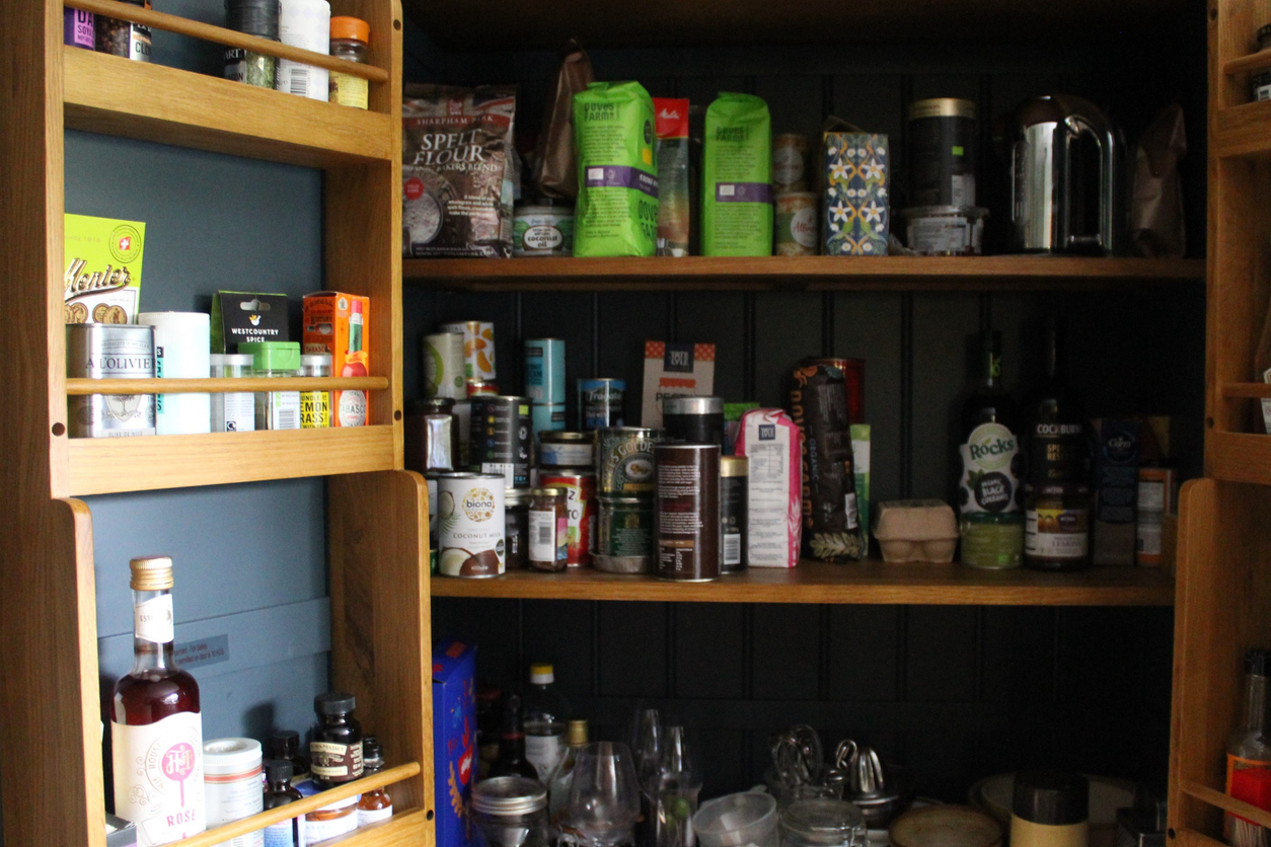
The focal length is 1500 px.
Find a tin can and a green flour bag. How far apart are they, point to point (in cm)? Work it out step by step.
Tin can: at (686, 512), depth ≈ 166.1 cm
Green flour bag: at (614, 171), depth ≈ 169.3 cm
Offset across the image ≈ 39.1 cm
Depth offset = 169.3 - 166.1 = 3.2 cm
Straight-line distance = √(offset across the image² + depth offset²) = √(39.1² + 3.2²) = 39.2 cm
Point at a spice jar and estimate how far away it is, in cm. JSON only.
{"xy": [335, 741], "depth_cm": 147.9}
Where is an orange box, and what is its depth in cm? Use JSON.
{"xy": [344, 347], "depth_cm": 151.0}
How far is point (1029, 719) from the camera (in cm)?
190.5
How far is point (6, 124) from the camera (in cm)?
127.7
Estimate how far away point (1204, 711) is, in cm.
148.4
